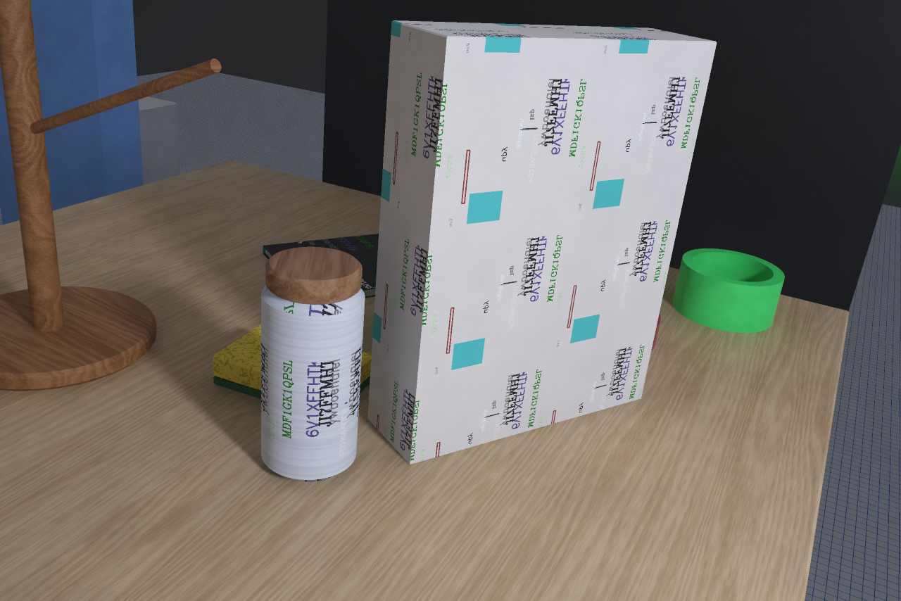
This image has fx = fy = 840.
Tell me the distance between the camera and the spot at pixel x=735, y=124. Report lengths in millimetres. Return JSON.
Answer:
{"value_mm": 1084}
At what distance from the camera does the jar @ x=311, y=362 appear in millimetres? Return JSON.
Answer:
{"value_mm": 484}
Where along the depth axis is the box @ x=525, y=223, counting from the camera in millimetres? Return JSON.
Answer:
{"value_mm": 522}
Which is closest to the camera between the spot at pixel x=367, y=239 and the spot at pixel x=471, y=188? Return JSON.
Answer:
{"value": "spot at pixel x=471, y=188"}
Need to know if the spot at pixel x=727, y=300 is further from the camera than the spot at pixel x=548, y=276. Return JSON.
Answer:
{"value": true}
